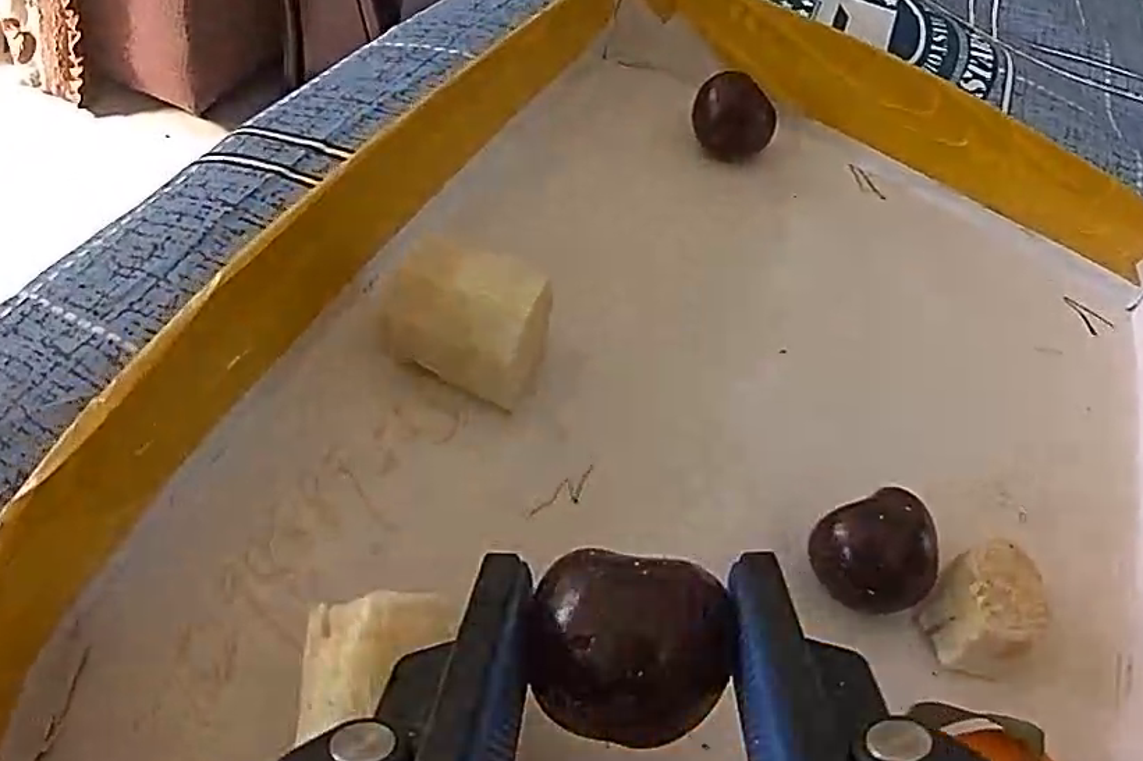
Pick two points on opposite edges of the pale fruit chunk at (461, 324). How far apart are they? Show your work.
Actual span ≈ 3.0 cm
Edge pixels: (437, 374), (497, 253)
Apparent span = sqrt((497 - 437)^2 + (374 - 253)^2) = 135 px
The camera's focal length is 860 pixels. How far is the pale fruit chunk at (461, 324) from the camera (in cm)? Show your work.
Distance from the camera = focal length * actual span / apparent span = 860 * 3.0 / 135 = 19.1 cm
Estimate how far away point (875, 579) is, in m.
0.173
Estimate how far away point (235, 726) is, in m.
0.136
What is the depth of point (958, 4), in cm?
42.5
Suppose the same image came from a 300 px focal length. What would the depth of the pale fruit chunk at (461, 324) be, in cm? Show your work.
Distance from the camera = focal length * actual span / apparent span = 300 * 3.0 / 135 = 6.7 cm
